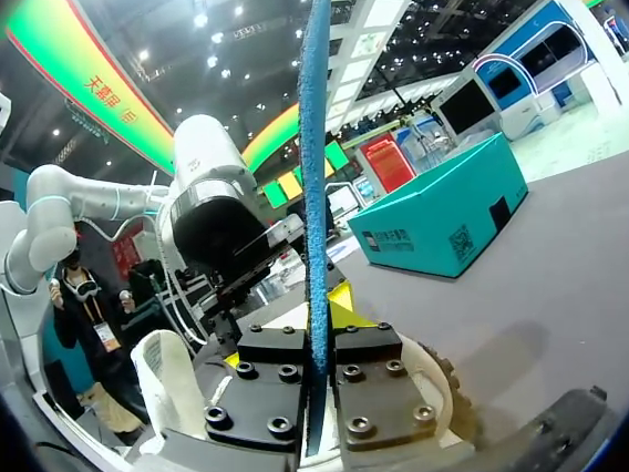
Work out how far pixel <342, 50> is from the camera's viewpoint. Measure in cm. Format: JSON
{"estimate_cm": 518.0}
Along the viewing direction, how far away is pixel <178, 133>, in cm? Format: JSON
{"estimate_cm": 29.6}
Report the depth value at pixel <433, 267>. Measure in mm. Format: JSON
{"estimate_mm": 344}
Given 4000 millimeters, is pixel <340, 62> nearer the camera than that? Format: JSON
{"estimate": false}
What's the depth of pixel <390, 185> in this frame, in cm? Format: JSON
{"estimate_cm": 729.1}
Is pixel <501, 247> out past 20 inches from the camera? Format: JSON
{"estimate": false}
